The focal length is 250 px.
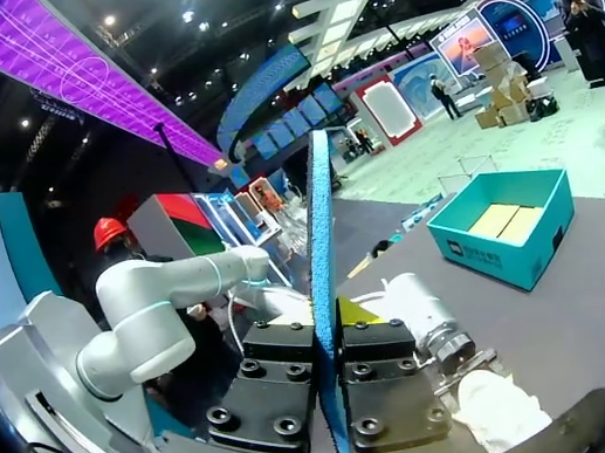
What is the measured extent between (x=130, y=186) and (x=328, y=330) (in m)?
8.13

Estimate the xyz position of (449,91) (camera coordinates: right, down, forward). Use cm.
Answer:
(456.4, -421.0, 594.7)

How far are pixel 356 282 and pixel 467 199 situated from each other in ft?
1.81

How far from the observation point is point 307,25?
5.95 metres

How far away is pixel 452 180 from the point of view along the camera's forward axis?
1692 millimetres

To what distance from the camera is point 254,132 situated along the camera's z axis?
25.927 ft

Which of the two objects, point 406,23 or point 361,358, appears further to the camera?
point 406,23

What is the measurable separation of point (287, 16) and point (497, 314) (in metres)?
8.01

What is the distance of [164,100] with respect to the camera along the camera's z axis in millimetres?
6027

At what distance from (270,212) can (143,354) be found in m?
7.54

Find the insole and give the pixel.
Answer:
(321, 220)

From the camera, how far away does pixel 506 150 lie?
2.45 meters

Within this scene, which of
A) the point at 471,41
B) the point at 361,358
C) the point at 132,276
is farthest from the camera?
the point at 471,41

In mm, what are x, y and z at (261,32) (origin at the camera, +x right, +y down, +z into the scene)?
(-1372, -5578, 5541)

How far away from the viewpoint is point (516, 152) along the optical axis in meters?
2.20

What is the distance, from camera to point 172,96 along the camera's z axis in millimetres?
6126

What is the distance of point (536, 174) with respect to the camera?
0.45 m

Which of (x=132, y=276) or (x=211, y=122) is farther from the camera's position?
(x=211, y=122)
